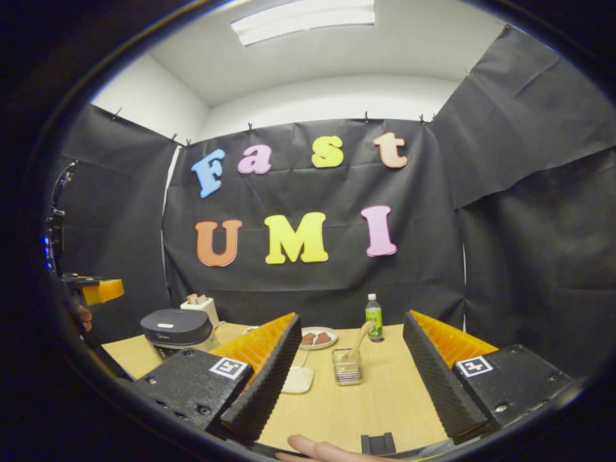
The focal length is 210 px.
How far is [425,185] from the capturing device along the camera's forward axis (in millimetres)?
1021

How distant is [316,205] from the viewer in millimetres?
1181

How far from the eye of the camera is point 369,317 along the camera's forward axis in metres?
0.712

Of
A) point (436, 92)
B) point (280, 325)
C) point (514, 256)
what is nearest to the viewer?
point (280, 325)

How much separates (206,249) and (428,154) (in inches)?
60.43

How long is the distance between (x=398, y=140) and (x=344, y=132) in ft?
1.166

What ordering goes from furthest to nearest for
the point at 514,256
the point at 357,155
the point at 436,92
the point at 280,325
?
the point at 436,92, the point at 357,155, the point at 514,256, the point at 280,325

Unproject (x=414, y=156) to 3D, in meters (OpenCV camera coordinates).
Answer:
(0.620, -0.521, 1.046)

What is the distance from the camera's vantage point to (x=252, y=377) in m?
0.070

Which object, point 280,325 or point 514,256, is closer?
point 280,325

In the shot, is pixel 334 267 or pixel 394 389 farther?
pixel 334 267

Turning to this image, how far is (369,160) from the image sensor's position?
113.9 cm

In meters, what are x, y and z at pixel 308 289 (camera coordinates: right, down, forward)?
(-0.007, 0.365, 1.096)

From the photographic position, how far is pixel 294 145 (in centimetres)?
122.0

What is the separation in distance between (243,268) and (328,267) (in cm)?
50.3

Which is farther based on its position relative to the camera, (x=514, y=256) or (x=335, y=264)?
(x=335, y=264)

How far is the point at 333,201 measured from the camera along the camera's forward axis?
1.166 meters

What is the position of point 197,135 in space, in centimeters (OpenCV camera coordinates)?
(-134.7, -123.0, 186.8)

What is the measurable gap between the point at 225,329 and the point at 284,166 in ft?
3.632

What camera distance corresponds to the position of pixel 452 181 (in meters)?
0.930

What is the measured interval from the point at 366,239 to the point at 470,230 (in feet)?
1.902

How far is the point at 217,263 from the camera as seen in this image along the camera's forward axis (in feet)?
3.842

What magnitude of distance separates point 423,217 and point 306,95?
5.959ft
